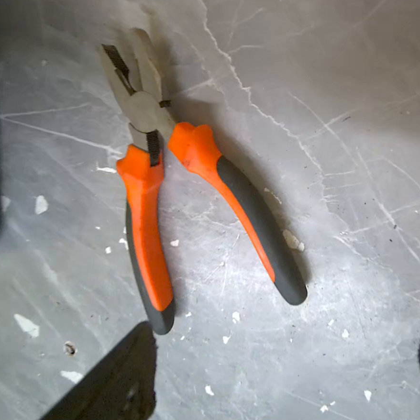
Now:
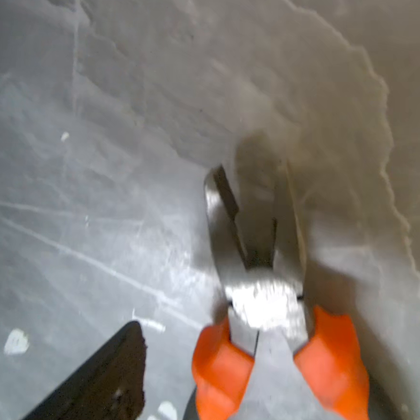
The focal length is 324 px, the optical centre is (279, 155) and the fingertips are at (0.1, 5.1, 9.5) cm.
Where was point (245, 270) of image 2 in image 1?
[130, 96]
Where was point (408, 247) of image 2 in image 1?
[233, 72]
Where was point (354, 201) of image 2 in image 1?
[195, 52]
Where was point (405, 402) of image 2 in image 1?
[266, 186]
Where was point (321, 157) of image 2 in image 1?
[171, 30]
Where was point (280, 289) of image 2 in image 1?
[149, 100]
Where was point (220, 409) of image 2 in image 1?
[134, 185]
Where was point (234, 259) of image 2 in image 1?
[122, 92]
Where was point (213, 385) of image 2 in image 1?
[126, 172]
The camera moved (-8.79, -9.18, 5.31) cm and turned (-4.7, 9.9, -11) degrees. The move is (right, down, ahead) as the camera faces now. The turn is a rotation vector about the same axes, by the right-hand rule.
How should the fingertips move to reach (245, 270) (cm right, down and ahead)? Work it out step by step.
In image 1: (130, 96)
Lens distortion: small
Without the rotation = (130, 96) rotated by (4.7, -9.9, 11) degrees = (70, 24)
Parallax in y = 24 - 270 = -246 px
Pixels from centre = 24 - 155 = -131 px
Depth = (focal length * move down - pixels from centre * move ahead) / parallax = (324 * (-9.18) - (-131) * 5.31) / (-246) = (-2974.32 - (-695.61)) / (-246) = -2278.71 / (-246) = 9.3 cm
Right of the camera ~ -1.0 cm
Down from the camera ~ 3.0 cm
From the fingertips = (right, down, depth) - fingertips = (-1.0, 3.0, 9.3) - (0.1, 5.1, 9.5) = (-1.1, -2.1, -0.2) cm
If I closed now, would that point be between the fingertips? no
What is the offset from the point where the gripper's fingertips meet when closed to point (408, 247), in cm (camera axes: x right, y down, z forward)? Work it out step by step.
In image 1: (233, 72)
Lens distortion: small
Without the rotation = (233, 72) rotated by (4.7, -9.9, 11) degrees = (193, 26)
Parallax in y = 26 - 247 = -221 px
Pixels from centre = 26 - 155 = -129 px
Depth = (focal length * move down - pixels from centre * move ahead) / parallax = (324 * (-9.18) - (-129) * 5.31) / (-221) = (-2974.32 - (-684.99)) / (-221) = -2289.33 / (-221) = 10.4 cm
Right of the camera ~ 4.1 cm
Down from the camera ~ 2.7 cm
From the fingertips = (right, down, depth) - fingertips = (4.1, 2.7, 10.4) - (0.1, 5.1, 9.5) = (4.0, -2.4, 0.9) cm
If I closed now, would that point be between the fingertips? no
